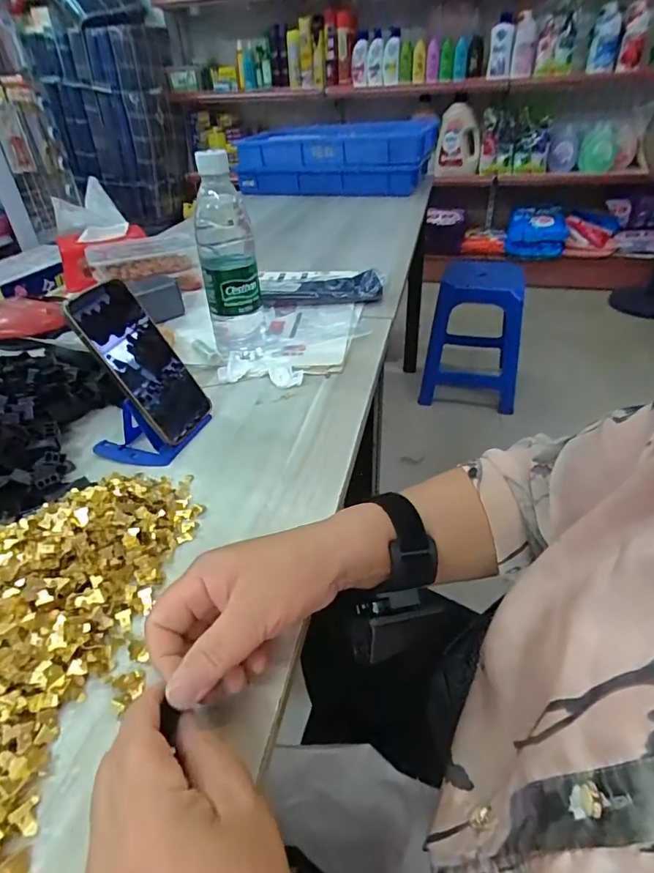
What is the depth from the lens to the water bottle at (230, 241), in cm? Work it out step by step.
Edges: (210, 150), (243, 352)
True size across the line of sight ≈ 23.8 cm
Size in pixels = √((243 − 210)² + (352 − 150)²) = 205 px
Focal length ≈ 480 px
Distance = focal length × true size / size in pixels = 480 × 23.8 / 205 = 55.7 cm
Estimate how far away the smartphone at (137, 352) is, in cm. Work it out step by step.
Edges: (86, 290), (194, 429)
True size across the line of sight ≈ 17.2 cm
Size in pixels = √((194 − 86)² + (429 − 290)²) = 176 px
Distance = focal length × true size / size in pixels = 480 × 17.2 / 176 = 46.9 cm
